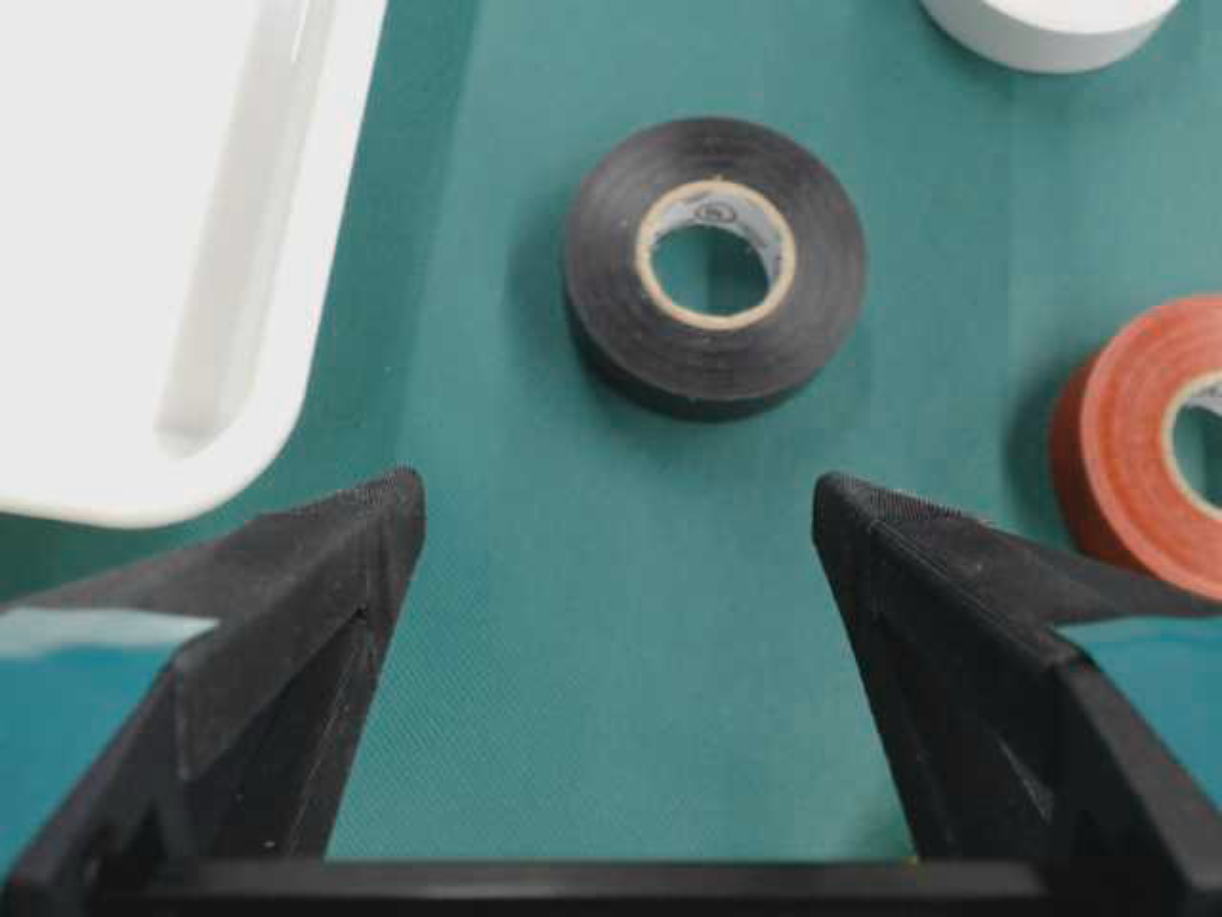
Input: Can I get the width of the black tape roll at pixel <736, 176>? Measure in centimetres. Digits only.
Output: 7
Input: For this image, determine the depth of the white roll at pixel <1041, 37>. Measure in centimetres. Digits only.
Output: 30
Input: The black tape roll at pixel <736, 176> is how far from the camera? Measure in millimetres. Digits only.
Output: 283
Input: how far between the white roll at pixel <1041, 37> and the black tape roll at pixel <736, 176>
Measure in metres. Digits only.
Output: 0.09
